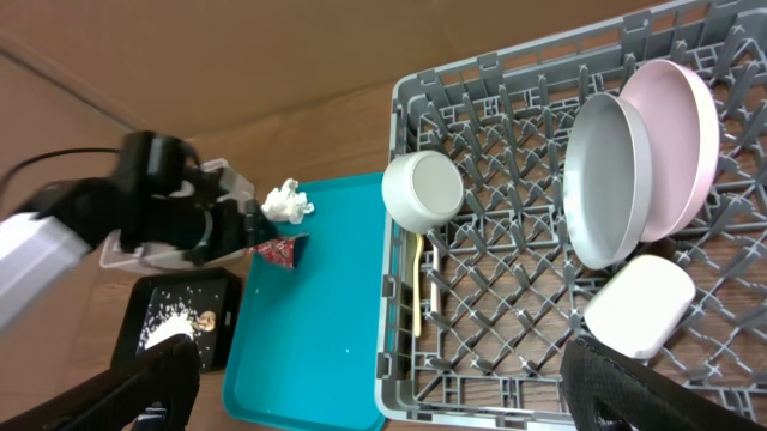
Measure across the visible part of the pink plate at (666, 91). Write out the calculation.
Physical size ≈ 16.0 cm
Edge pixels: (663, 60), (685, 225)
Size in the image = √((685 - 663)² + (225 - 60)²) = 166 px
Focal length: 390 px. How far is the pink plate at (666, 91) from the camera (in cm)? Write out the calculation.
Depth = focal length · physical size / size in the image = 390 · 16.0 / 166 = 37.6 cm
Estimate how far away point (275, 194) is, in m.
0.727
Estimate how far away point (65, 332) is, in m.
0.887
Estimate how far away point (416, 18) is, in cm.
65.3
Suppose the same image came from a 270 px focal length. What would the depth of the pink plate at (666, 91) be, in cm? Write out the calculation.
Depth = focal length · physical size / size in the image = 270 · 16.0 / 166 = 26.0 cm
